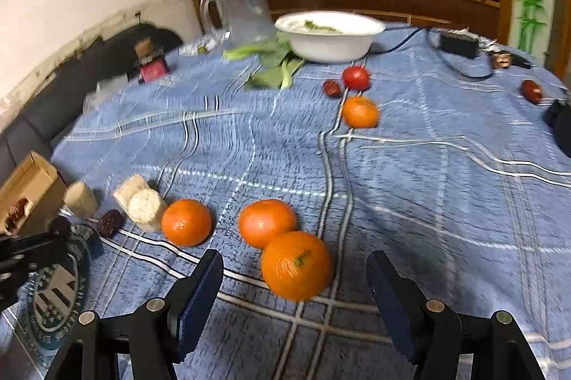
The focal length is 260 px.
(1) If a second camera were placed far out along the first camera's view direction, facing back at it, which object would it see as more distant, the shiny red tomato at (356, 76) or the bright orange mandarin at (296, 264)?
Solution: The bright orange mandarin
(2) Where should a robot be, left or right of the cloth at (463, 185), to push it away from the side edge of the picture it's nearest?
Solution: Right
